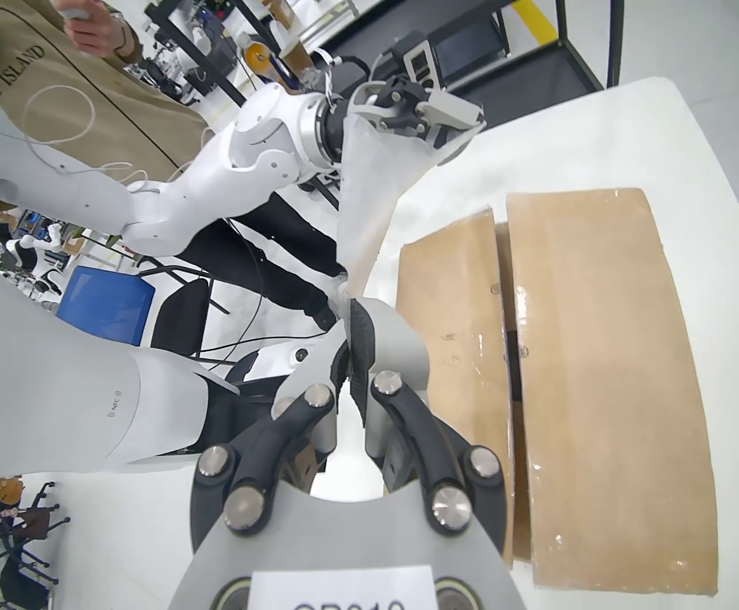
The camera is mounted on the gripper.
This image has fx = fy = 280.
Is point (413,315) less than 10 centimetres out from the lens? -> No
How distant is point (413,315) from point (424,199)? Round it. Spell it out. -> Thirty-six centimetres
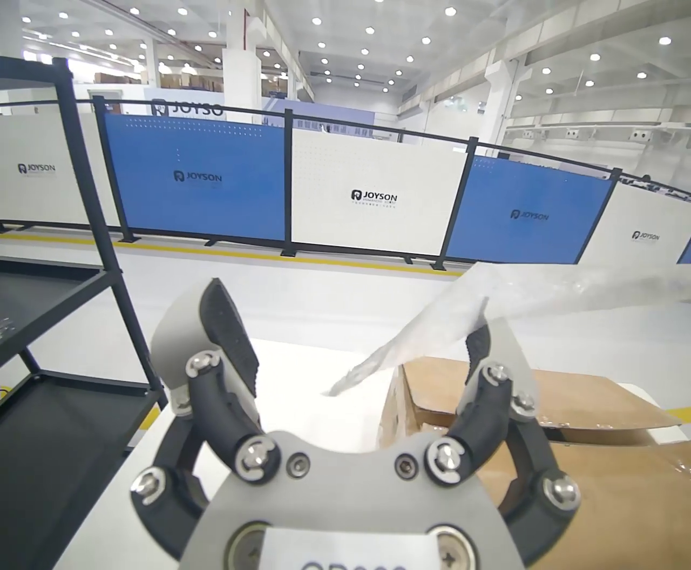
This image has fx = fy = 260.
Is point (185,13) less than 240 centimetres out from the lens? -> No
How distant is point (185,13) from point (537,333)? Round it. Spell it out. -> Seven hundred fifty-eight centimetres
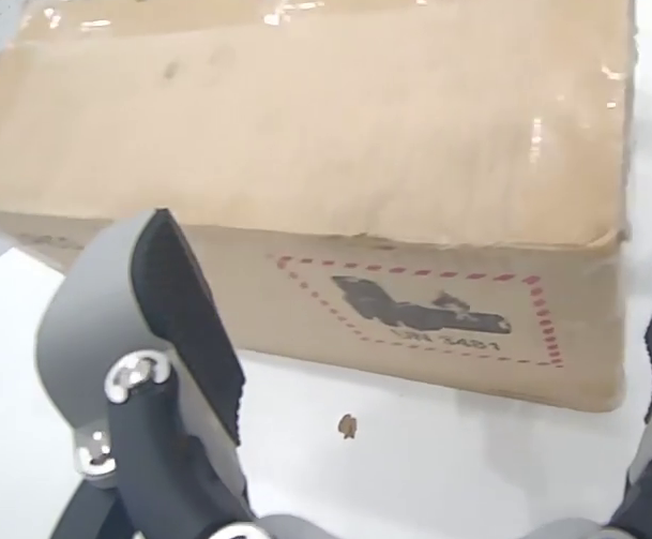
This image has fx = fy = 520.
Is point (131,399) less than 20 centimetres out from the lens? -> Yes
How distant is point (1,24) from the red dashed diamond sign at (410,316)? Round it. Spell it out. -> Two hundred thirty-eight centimetres
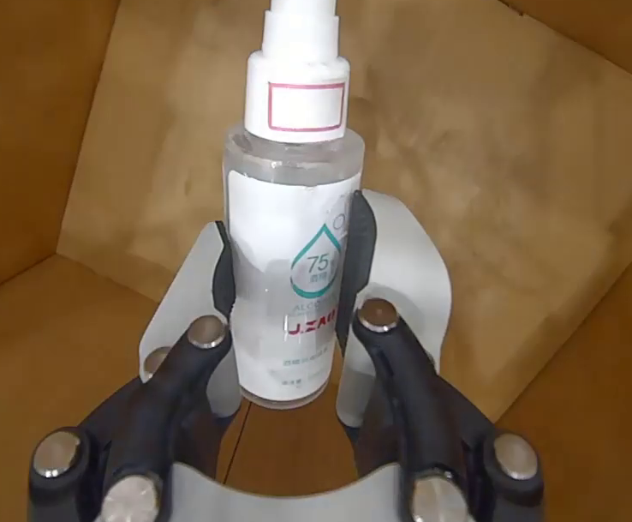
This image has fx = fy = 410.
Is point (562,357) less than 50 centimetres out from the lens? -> Yes
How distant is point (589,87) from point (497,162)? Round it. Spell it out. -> Six centimetres
